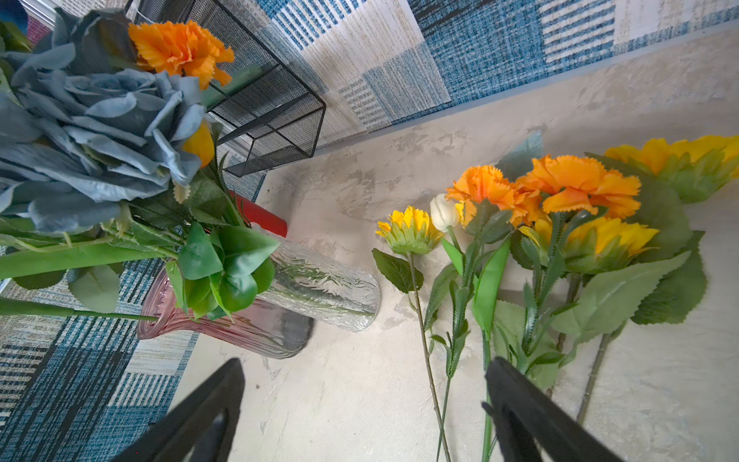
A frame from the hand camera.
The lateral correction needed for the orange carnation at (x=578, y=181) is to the right.
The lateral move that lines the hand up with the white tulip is four inches to the right.
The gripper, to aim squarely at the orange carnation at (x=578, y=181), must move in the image up.
